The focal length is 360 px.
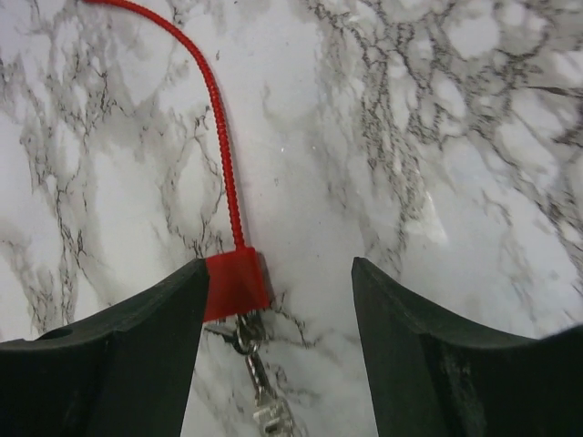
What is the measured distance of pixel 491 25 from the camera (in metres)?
0.166

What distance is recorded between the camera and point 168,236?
0.212 meters

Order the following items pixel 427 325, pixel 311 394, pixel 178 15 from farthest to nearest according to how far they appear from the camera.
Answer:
pixel 178 15, pixel 311 394, pixel 427 325

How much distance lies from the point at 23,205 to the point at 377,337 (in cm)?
27.6

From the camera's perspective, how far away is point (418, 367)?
67 millimetres

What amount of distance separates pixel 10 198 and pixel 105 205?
0.310 feet

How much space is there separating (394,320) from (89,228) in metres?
0.219

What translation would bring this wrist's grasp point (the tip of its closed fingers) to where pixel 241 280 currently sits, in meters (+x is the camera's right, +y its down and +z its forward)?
(-0.019, 0.009, 0.023)

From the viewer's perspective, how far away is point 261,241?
0.630 feet

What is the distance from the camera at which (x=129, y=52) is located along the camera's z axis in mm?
241

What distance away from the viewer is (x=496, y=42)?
16.5 centimetres

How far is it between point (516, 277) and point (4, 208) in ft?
1.095

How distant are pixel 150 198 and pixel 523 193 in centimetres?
19.9

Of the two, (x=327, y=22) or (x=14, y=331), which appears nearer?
(x=327, y=22)

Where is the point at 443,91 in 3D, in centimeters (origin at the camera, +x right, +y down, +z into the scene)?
(7.2, -6.2, 17.0)

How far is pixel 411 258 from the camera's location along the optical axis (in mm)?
166

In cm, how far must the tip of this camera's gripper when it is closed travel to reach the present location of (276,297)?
4.2

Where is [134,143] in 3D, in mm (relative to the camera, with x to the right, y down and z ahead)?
(-103, -50, 230)

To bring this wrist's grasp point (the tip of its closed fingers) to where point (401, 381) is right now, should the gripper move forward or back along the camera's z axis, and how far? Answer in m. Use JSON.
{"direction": "back", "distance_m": 0.071}

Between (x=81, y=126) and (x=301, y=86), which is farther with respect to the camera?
(x=81, y=126)

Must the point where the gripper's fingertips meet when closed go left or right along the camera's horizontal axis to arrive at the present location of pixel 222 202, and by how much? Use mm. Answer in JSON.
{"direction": "left", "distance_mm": 34}

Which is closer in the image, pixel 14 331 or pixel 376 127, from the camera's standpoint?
pixel 376 127

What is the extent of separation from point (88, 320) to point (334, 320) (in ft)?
0.374

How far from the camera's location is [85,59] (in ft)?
0.836

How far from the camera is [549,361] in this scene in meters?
0.038

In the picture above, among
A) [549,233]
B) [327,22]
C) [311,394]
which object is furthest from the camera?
[327,22]

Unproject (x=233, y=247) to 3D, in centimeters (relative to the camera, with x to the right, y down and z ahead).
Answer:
(-3.3, 1.5, 19.7)
